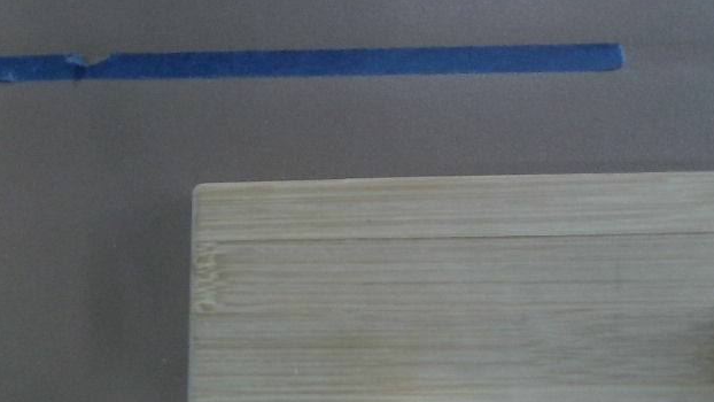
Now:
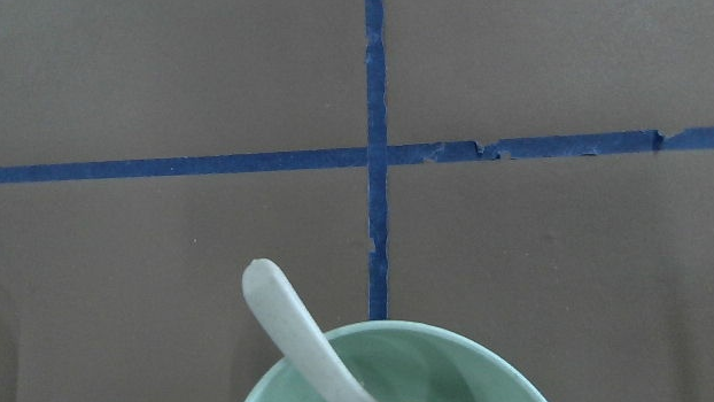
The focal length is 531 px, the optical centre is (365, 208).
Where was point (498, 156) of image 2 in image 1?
out of view
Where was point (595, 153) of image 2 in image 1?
[10, 79]
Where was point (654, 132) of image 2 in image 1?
[78, 59]
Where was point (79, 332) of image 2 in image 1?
out of view
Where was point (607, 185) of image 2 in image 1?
[19, 118]
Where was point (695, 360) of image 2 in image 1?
[88, 326]
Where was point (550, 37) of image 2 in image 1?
out of view
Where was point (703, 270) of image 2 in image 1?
[108, 221]
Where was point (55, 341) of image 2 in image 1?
out of view
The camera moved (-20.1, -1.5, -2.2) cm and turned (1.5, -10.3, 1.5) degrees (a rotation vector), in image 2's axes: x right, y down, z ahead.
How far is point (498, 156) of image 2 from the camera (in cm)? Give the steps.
In image 1: out of view, so can't triangulate
Depth by eye ~ 25.0 cm
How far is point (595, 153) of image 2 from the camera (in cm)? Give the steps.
In image 1: (10, 79)
Lens distortion: small
Without the rotation = (10, 79) rotated by (-1.5, 10.3, -1.5) degrees = (133, 112)
Shift in x = 133 - 595 = -462 px
Pixels from centre = 133 - 365 = -232 px
Depth = (focal length * move right - pixels from centre * move ahead) / shift = (531 * (-20.1) - (-232) * (-2.2)) / (-462) = (-10673.1 - 510.4) / (-462) = -11183.5 / (-462) = 24.2 cm
